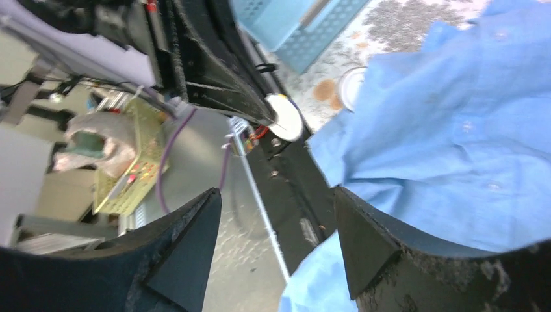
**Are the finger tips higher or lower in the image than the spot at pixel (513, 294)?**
Higher

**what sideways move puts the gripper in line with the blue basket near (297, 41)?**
Right: 3.2 centimeters

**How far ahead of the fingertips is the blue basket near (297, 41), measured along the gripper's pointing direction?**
35.9 centimeters

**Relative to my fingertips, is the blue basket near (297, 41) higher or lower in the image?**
Higher

